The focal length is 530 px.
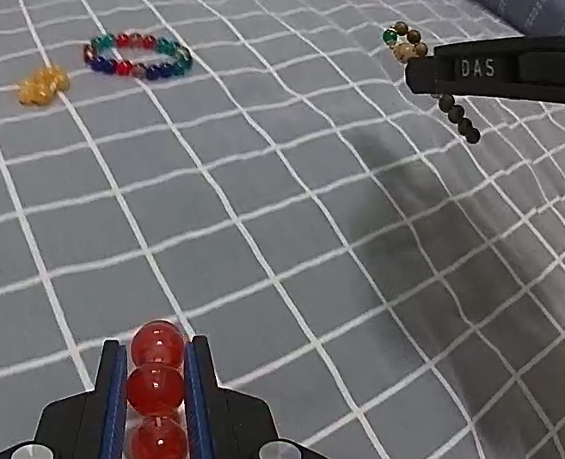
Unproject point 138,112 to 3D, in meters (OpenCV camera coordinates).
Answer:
(-0.083, -0.069, 0.296)

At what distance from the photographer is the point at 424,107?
389 mm

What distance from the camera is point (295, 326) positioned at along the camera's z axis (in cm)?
23.9

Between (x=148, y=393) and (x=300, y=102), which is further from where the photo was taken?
(x=300, y=102)

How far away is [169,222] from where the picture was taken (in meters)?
0.25

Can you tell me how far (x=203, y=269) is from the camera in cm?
24.2

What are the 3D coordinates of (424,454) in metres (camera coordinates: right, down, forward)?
(0.067, 0.097, 0.215)

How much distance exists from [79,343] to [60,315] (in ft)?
0.05

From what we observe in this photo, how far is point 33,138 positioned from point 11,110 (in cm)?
3.3

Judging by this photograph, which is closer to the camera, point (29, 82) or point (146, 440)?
point (146, 440)

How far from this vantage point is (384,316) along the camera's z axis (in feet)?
0.85

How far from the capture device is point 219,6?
41.9 cm

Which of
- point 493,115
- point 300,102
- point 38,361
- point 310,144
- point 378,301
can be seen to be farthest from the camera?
point 493,115

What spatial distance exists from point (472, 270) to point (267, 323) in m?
0.14

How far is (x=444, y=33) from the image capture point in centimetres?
48.0

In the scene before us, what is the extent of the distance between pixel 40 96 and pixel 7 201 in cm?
8.7

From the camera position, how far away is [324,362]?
232 millimetres

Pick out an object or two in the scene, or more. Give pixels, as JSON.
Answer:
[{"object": "red bead bracelet", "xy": [157, 391]}]
